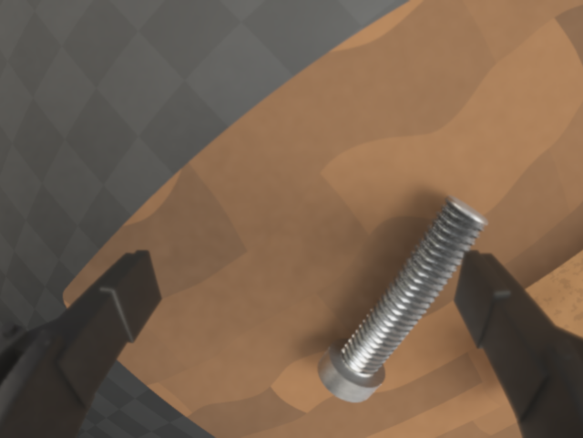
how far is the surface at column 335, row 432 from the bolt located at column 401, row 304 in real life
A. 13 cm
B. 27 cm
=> A
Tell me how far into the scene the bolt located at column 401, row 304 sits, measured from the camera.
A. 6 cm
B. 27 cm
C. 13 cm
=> C
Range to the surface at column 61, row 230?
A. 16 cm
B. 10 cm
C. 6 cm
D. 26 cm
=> A
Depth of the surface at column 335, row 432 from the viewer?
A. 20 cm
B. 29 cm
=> A
